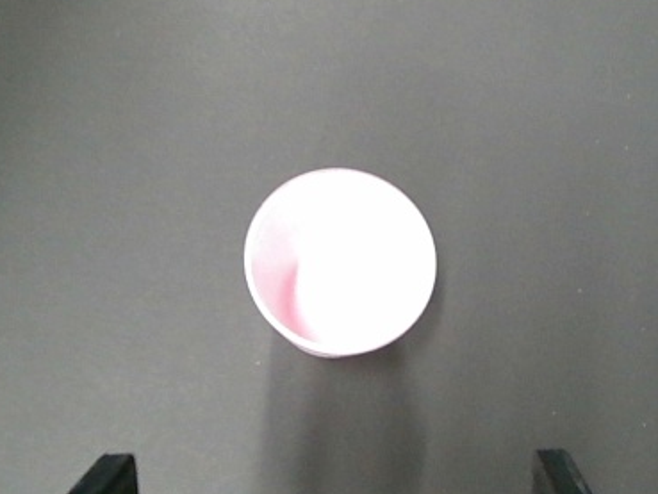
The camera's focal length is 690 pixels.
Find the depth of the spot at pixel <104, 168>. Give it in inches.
From the lens, the spot at pixel <104, 168> is about 14.5 in away.

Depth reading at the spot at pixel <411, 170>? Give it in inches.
In camera coordinates, the spot at pixel <411, 170> has a depth of 14.9 in.

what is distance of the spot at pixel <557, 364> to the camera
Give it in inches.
The camera depth at the spot at pixel <557, 364> is 13.8 in.

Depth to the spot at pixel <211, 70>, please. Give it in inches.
The camera sees the spot at pixel <211, 70> at a depth of 15.3 in.

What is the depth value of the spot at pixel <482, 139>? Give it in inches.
In camera coordinates, the spot at pixel <482, 139> has a depth of 15.2 in.

